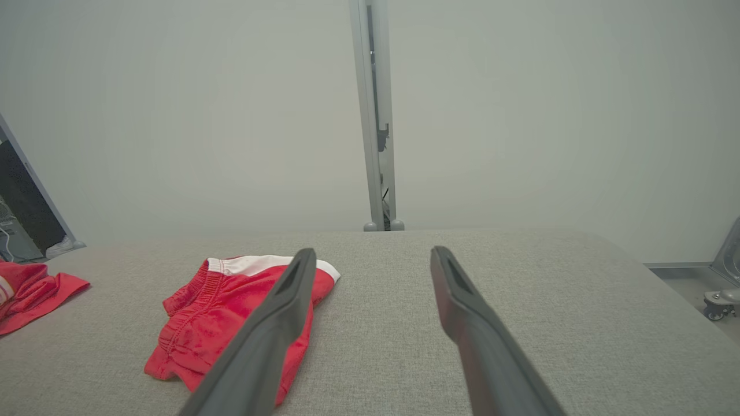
From this vantage point, how far off is the spot at (660, 396)?
8.4 in
How far away does the spot at (425, 169) sit from the point where this was shot?
29.0 in
I'd like the distance from the camera to the spot at (424, 259).
16.1 in
Work out how far the spot at (344, 111) is from the camera's viewpoint.
26.7 in
The spot at (382, 65) vs the spot at (461, 213): is the first one farther from the camera?
No
the spot at (661, 185) further than 40 in from cam
No
